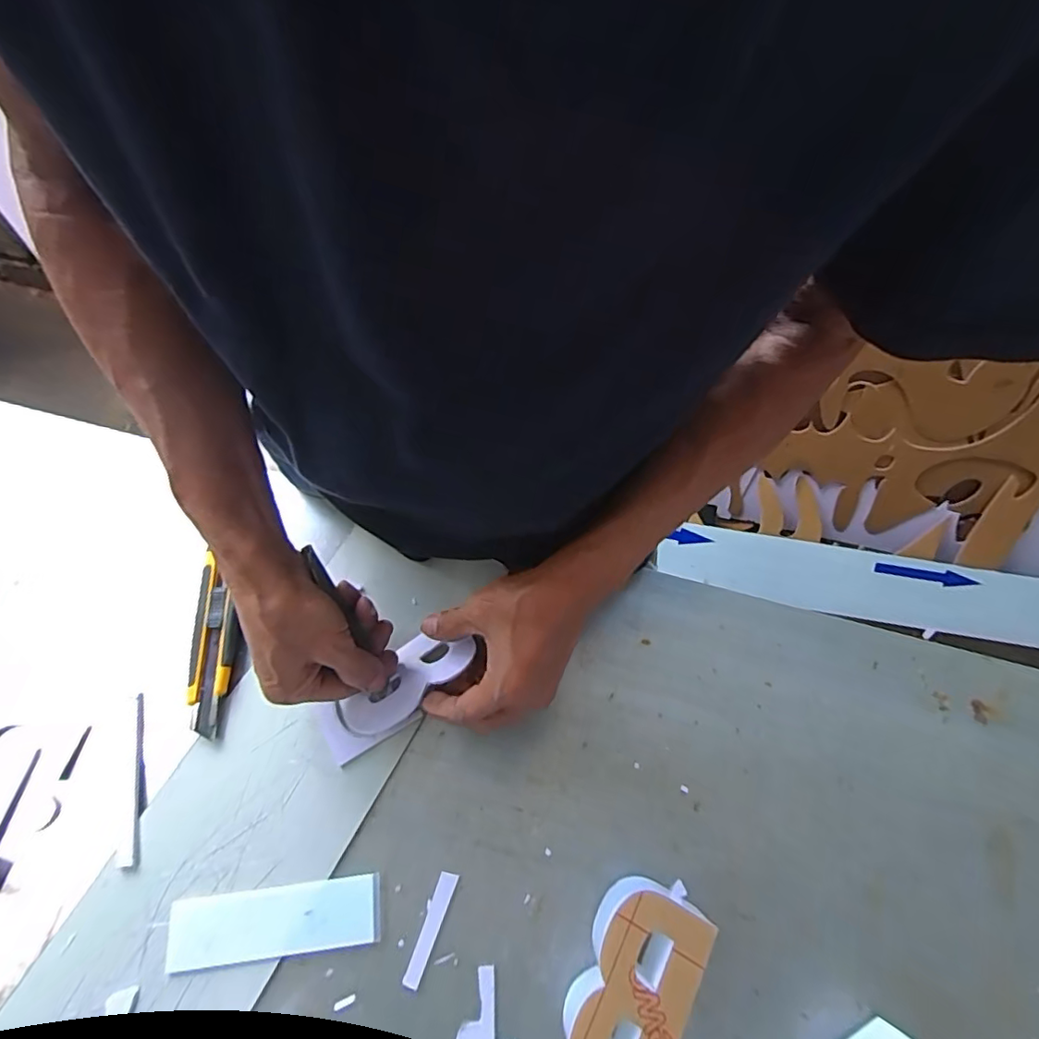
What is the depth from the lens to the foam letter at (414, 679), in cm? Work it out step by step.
Edge pixels: (352, 734), (468, 637)
Actual span across the line of sight ~ 11.5 cm
Span in pixels = sqrt((468 - 352)**2 + (734 - 637)**2) = 151 px
Focal length ~ 540 px
Depth = focal length * actual span / span in pixels = 540 * 11.5 / 151 = 41.1 cm
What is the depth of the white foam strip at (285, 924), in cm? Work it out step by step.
Edge pixels: (167, 938), (377, 909)
Actual span across the line of sight ~ 14.2 cm
Span in pixels = sqrt((377 - 167)**2 + (938 - 909)**2) = 212 px
Depth = focal length * actual span / span in pixels = 540 * 14.2 / 212 = 36.2 cm
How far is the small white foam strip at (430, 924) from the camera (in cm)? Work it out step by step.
Edge pixels: (450, 873), (406, 989)
Actual span across the line of sight ~ 8.3 cm
Span in pixels = sqrt((450 - 406)**2 + (989 - 873)**2) = 124 px
Depth = focal length * actual span / span in pixels = 540 * 8.3 / 124 = 36.1 cm
